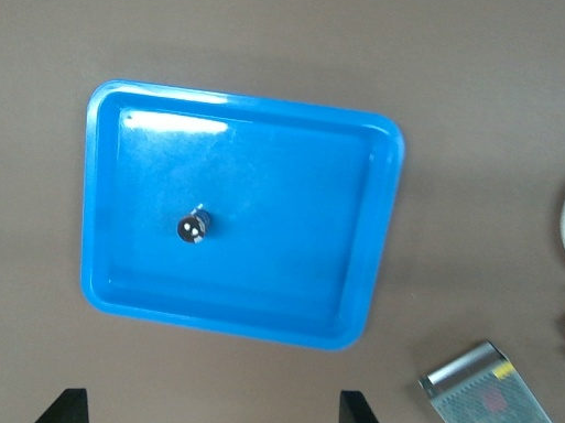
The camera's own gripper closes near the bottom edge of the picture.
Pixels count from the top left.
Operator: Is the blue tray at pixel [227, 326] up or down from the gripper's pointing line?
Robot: down
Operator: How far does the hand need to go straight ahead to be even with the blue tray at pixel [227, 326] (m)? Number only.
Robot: 0.338
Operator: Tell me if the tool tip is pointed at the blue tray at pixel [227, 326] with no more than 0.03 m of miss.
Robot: no
